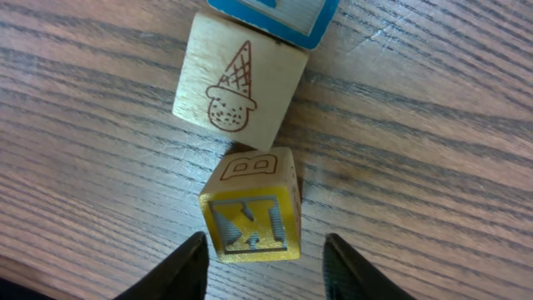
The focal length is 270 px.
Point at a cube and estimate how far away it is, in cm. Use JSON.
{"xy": [251, 202], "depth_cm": 8.5}
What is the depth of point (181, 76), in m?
0.073
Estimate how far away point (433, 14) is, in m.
0.085
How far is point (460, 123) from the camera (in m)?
0.097
